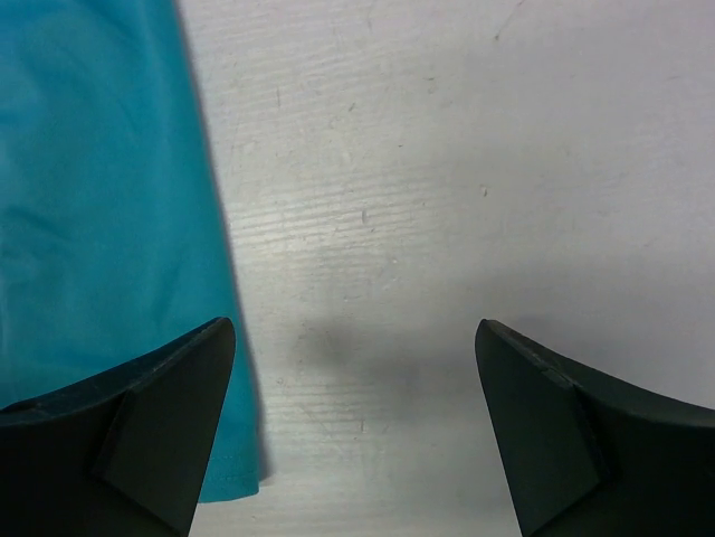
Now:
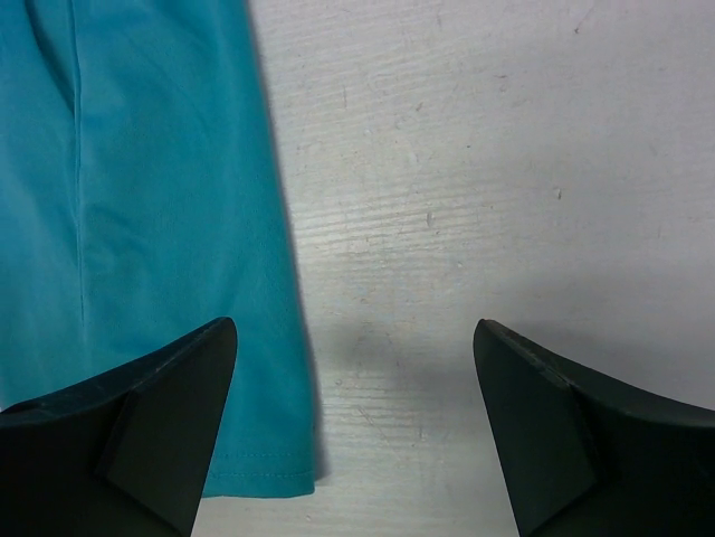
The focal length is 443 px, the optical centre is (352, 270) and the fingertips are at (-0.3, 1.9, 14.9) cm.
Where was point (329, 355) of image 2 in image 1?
[269, 354]
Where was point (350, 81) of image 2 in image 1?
[283, 80]
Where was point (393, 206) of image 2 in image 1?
[329, 204]
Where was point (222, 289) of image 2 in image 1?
[157, 292]
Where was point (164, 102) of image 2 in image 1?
[86, 98]
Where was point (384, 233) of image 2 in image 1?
[321, 231]
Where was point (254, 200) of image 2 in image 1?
[187, 200]
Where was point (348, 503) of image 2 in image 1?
[293, 501]
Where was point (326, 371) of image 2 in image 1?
[267, 371]
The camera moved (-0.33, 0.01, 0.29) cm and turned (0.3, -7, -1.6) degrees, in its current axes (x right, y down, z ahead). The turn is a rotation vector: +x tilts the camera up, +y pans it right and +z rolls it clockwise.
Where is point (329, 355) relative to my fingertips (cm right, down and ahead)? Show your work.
Same point in image 1: (269, 354)
Lens distortion: small
With the camera's turn undone = (269, 354) rotated by (-0.3, 7, 1.6) degrees = (322, 354)
Shift in x = 322 − 329 = -7 px, too small to triangulate
Depth ≈ 20.5 cm
Right of the camera = (x − centre x) × depth ÷ focal length = (329 − 352) × 20.5 ÷ 443 = -1.1 cm
Down from the camera = (y − centre y) × depth ÷ focal length = (355 − 270) × 20.5 ÷ 443 = 3.9 cm
From the fingertips = (right, down, depth) − fingertips = (-1.1, 3.9, 20.5) − (-0.3, 1.9, 14.9) = (-0.8, 2.0, 5.6) cm
Between the fingers? no
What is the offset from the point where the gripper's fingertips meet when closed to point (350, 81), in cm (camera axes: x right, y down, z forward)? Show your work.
Same point in image 1: (283, 80)
Lens distortion: small
With the camera's turn undone = (283, 80) rotated by (-0.3, 7, 1.6) degrees = (343, 84)
Shift in x = 343 − 350 = -7 px, too small to triangulate
Depth ≈ 20.3 cm
Right of the camera = (x − centre x) × depth ÷ focal length = (350 − 352) × 20.3 ÷ 443 = -0.1 cm
Down from the camera = (y − centre y) × depth ÷ focal length = (81 − 270) × 20.3 ÷ 443 = -8.7 cm
From the fingertips = (right, down, depth) − fingertips = (-0.1, -8.7, 20.3) − (-0.3, 1.9, 14.9) = (0.2, -10.6, 5.4) cm
Between the fingers? no
